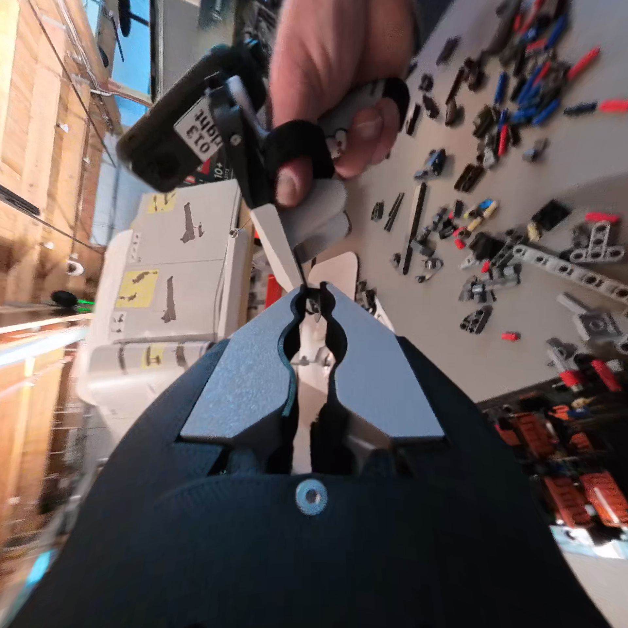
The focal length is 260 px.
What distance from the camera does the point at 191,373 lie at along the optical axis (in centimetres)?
8.1

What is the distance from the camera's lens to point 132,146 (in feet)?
0.599

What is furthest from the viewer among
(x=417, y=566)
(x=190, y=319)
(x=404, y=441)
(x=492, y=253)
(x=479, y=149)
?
(x=190, y=319)

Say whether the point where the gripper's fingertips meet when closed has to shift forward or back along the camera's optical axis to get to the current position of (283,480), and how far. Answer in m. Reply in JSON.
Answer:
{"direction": "back", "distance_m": 0.100}

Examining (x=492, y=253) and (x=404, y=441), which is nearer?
(x=404, y=441)

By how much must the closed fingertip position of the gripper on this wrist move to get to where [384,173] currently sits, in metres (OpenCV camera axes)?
(0.097, -0.178, 0.211)

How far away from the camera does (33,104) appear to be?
4.106m

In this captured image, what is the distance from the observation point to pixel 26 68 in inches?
151.06

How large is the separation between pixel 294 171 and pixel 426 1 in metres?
0.115

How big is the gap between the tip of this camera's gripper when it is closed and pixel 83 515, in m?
0.123

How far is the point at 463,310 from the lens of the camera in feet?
0.781

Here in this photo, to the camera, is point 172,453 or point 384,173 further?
point 384,173

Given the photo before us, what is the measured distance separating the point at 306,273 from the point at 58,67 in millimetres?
6721

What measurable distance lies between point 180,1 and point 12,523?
298.48 inches

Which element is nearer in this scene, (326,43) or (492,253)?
(326,43)

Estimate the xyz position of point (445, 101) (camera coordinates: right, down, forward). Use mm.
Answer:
(140, -224, 279)

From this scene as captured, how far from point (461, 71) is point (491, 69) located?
35 millimetres

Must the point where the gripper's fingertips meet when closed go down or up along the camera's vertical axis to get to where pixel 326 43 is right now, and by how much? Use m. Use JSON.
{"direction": "up", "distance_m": 0.123}

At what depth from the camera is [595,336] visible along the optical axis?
0.155m

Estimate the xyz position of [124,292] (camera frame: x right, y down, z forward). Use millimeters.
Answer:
(-288, -33, 399)

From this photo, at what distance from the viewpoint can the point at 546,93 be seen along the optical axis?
0.194 meters

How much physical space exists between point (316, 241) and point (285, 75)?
9.4 cm

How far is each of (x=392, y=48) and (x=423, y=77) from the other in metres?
0.222

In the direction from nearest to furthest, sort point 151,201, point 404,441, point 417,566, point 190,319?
point 417,566 < point 404,441 < point 190,319 < point 151,201

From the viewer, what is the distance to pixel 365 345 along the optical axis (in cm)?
9.1

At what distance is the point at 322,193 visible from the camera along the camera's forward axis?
160 millimetres

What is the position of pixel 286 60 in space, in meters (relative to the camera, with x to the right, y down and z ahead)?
(-0.014, -0.134, 0.140)
